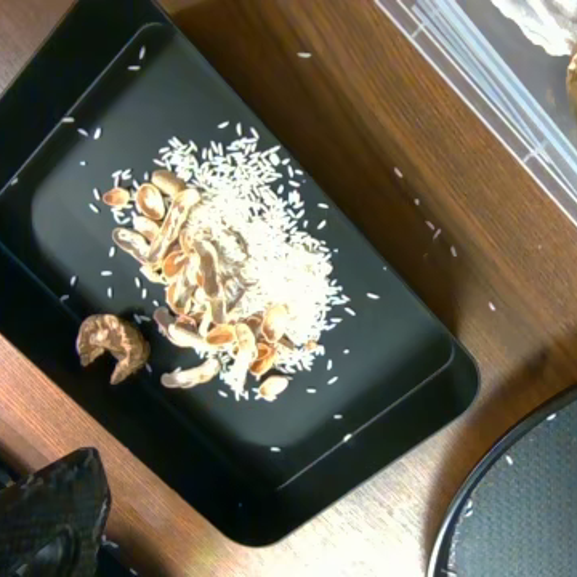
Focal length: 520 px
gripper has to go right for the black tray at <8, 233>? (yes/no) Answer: No
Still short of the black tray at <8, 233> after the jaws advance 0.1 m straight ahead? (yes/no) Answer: Yes
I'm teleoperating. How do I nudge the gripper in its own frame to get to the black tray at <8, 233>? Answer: Left 0.211 m / down 0.032 m / forward 0.217 m
